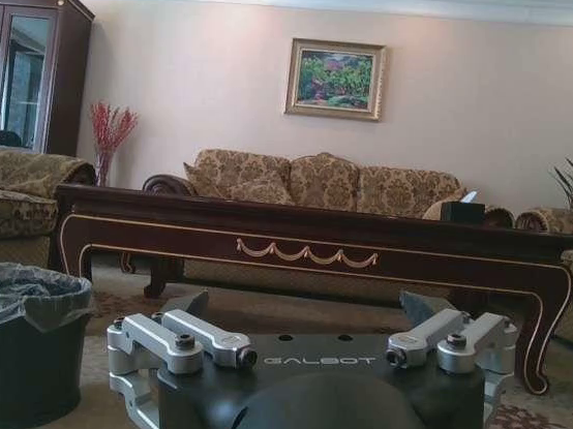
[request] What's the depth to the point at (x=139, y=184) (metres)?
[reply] 3.41m
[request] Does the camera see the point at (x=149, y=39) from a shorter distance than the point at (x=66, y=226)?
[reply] nope
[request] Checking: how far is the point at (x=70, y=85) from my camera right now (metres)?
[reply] 3.34m
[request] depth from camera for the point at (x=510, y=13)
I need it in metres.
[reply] 3.33m
